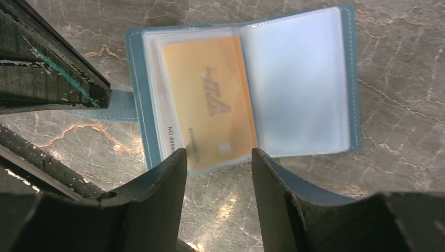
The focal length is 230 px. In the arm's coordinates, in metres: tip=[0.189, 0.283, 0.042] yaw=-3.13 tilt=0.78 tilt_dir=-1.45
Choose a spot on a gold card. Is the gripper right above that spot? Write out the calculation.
Gold card: at (207, 100)
Going straight down, the gripper lands at: (221, 149)
Error right in the picture ≈ -0.009 m
Error up in the picture ≈ 0.034 m
Picture right, in the arm's axes = (cos(yaw), sin(yaw)) = (cos(-3.13), sin(-3.13)) = (-1.000, -0.012)
Picture up, in the arm's axes = (-sin(yaw), cos(yaw)) = (0.012, -1.000)
Move = error right × picture right + error up × picture up = -0.009 × (-1.000, -0.012) + 0.034 × (0.012, -1.000) = (0.009, -0.034) m
Target = tip + move = (0.189, 0.283) + (0.009, -0.034) = (0.198, 0.249) m
Length of the move = √(0.009² + (-0.034)²) = 0.035 m
Lined up (within 0.02 m)? 0.035 ≥ 0.02, so no
